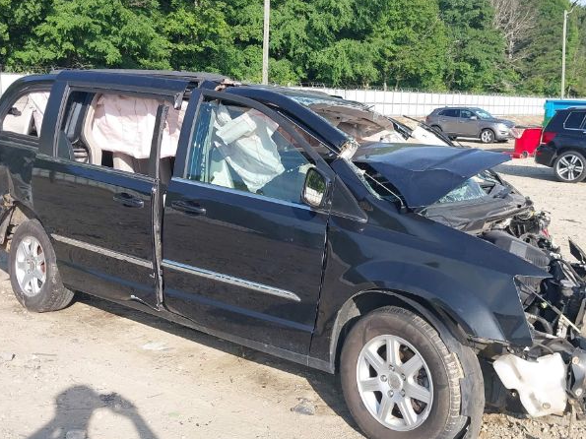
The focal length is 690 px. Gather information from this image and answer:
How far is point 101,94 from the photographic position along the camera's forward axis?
5.51 meters

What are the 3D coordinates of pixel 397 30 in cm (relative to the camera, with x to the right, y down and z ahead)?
(850, -1539, 5613)

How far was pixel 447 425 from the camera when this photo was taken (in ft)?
11.7

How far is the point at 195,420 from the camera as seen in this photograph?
4.13m

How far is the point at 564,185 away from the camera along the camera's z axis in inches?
591

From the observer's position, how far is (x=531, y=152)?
18100 millimetres

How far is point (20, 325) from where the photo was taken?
5.67 meters

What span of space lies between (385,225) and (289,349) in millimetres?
1005

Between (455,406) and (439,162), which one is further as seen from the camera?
(439,162)

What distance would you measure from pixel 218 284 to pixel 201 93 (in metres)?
1.33

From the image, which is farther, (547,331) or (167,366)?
(167,366)

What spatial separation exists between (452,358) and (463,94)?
58675mm

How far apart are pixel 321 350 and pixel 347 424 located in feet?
1.62

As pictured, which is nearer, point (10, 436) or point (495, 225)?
point (10, 436)

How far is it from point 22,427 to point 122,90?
251cm

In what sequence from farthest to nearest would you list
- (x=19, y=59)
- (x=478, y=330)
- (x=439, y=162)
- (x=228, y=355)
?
(x=19, y=59) > (x=228, y=355) > (x=439, y=162) > (x=478, y=330)

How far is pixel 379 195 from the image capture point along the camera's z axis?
13.4ft

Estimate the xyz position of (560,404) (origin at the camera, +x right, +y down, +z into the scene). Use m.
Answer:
(1.40, 0.96, 3.52)

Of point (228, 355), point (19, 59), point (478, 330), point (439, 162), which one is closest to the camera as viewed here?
point (478, 330)

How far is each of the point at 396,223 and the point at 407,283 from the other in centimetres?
37

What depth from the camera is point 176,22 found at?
120ft

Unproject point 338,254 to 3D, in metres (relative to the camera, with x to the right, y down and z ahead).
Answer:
(0.26, 0.20, 3.96)

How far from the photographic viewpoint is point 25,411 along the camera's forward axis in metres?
4.20
